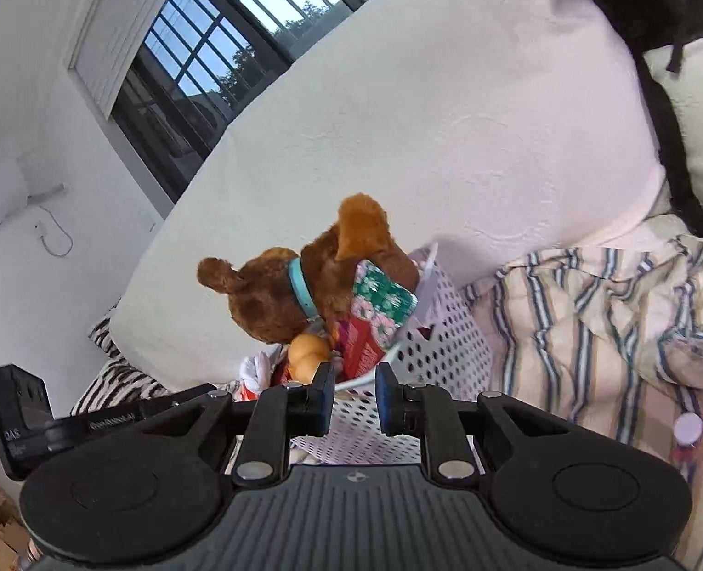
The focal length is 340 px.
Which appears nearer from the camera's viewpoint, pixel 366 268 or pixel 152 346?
pixel 366 268

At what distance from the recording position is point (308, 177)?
22.24 inches

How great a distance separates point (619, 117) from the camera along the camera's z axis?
0.296 m

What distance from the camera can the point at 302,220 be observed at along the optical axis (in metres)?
0.608

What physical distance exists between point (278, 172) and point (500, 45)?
429 millimetres

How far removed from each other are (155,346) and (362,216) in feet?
3.768

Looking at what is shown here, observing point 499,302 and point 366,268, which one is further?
point 499,302

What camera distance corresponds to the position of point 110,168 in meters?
1.337

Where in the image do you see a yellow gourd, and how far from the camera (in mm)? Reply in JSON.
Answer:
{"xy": [307, 353], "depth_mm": 320}

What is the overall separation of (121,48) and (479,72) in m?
1.467

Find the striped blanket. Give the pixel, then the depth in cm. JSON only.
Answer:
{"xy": [598, 334], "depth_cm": 29.1}

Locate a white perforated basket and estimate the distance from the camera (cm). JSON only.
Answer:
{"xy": [439, 339], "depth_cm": 32.2}

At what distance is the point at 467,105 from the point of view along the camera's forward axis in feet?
1.300

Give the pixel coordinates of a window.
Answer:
(199, 72)

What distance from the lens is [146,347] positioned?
119.3 centimetres

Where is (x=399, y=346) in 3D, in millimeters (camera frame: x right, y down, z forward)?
(38, 49, 270)

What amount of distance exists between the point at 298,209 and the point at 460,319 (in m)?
0.362

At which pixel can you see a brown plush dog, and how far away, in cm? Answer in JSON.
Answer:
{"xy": [273, 302], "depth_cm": 34.2}

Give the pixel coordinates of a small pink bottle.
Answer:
(686, 429)

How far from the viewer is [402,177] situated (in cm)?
48.6

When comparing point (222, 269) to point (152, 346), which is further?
point (152, 346)

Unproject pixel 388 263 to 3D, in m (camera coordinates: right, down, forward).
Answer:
(0.033, -0.020, 0.314)

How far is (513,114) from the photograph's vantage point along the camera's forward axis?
1.213ft
